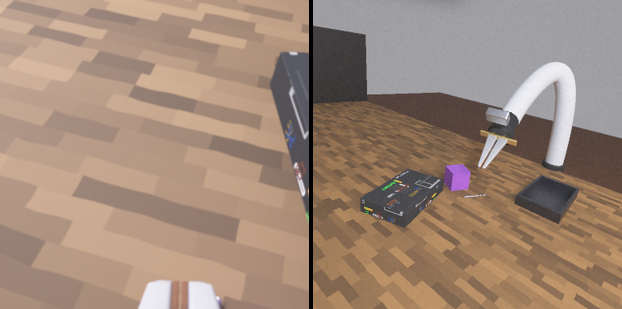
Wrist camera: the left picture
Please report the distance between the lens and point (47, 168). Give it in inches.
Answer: 10.4 in
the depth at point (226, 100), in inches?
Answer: 12.2 in
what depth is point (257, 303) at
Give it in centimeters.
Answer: 20.6 cm
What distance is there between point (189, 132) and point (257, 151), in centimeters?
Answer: 5.5 cm
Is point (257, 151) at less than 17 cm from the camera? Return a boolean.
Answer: false
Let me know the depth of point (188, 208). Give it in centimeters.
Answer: 24.5 cm
